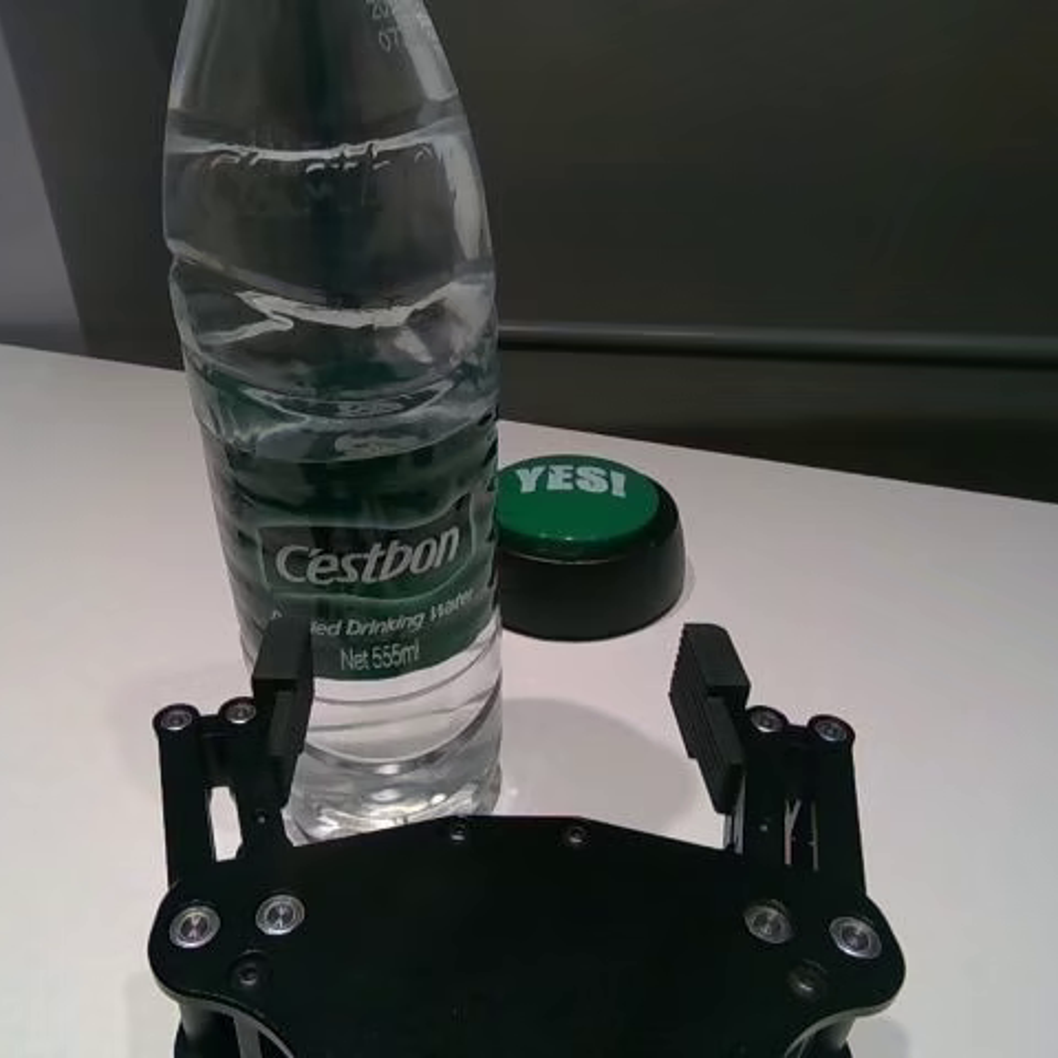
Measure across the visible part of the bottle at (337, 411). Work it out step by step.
Real size ~ 5.9 cm
Opposite edges: (200, 425), (497, 395)
Size in the image = sqrt((497 - 200)**2 + (425 - 395)**2) = 299 px
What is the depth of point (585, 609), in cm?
29.7
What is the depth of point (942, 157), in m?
0.719
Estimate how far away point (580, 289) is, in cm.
86.9
